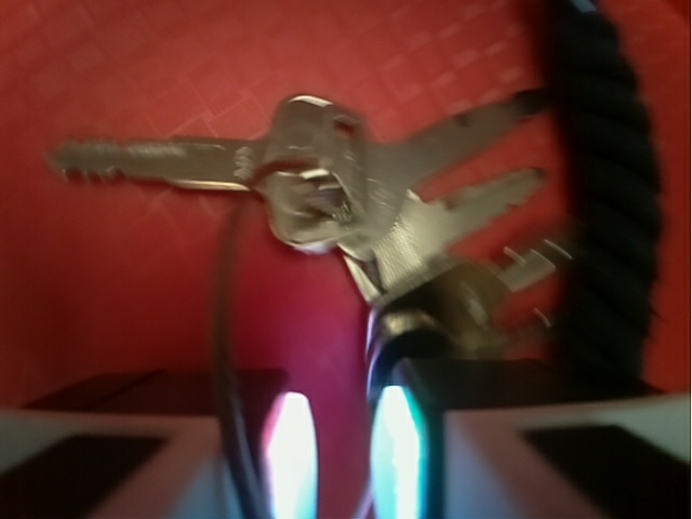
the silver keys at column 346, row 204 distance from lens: 67 mm
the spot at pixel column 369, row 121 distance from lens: 69 mm
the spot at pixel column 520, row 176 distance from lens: 76 mm
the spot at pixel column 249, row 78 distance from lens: 65 mm
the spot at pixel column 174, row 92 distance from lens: 63 mm
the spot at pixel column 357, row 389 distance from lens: 70 mm
